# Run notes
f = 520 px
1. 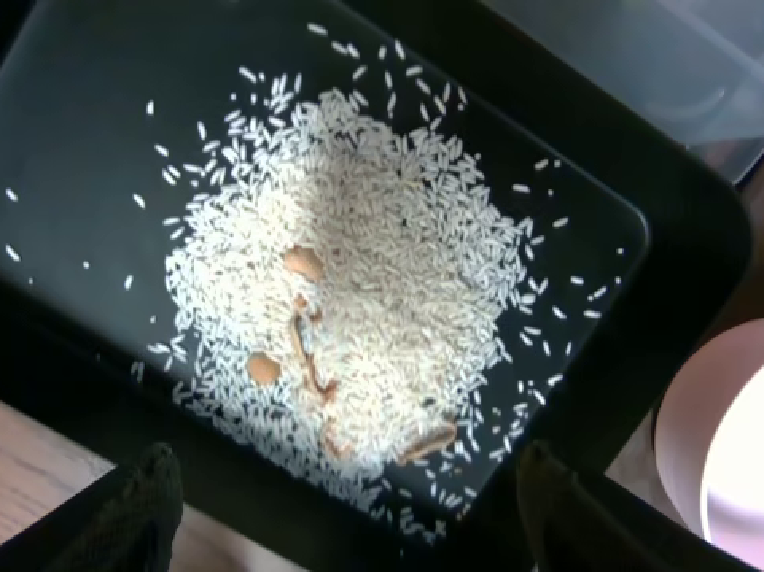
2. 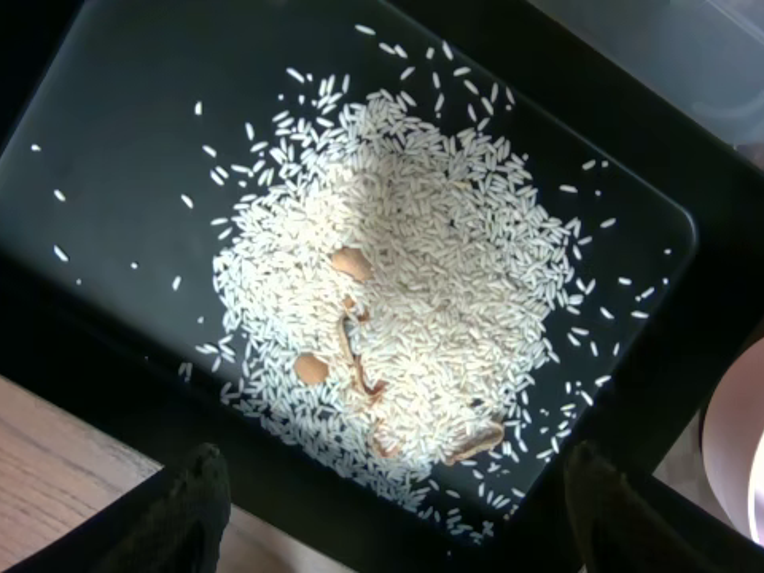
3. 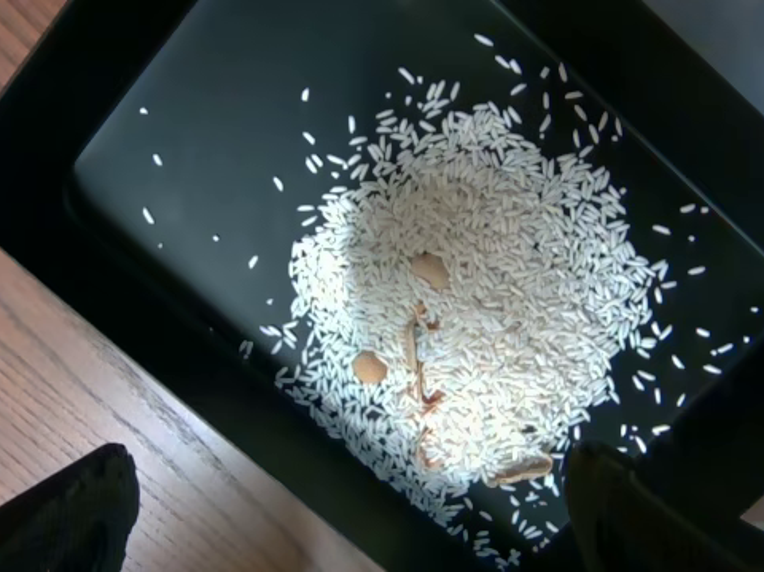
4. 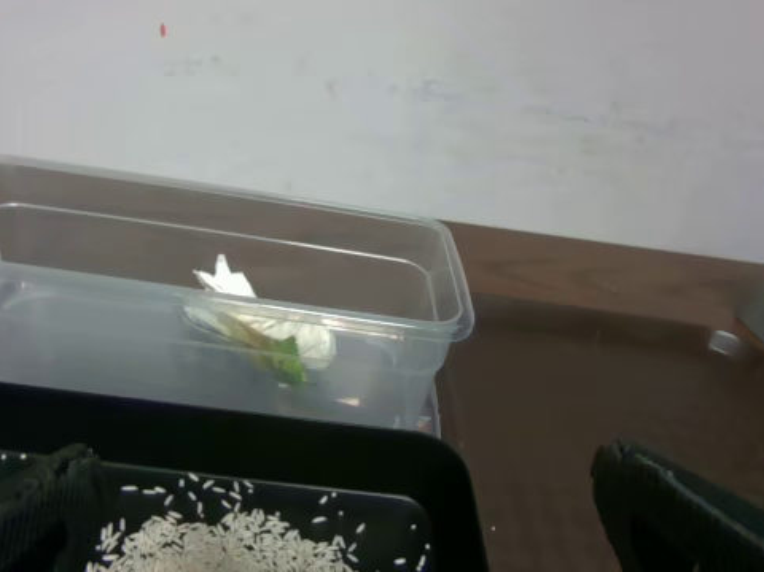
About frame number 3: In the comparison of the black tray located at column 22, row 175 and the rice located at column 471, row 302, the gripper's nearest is the rice.
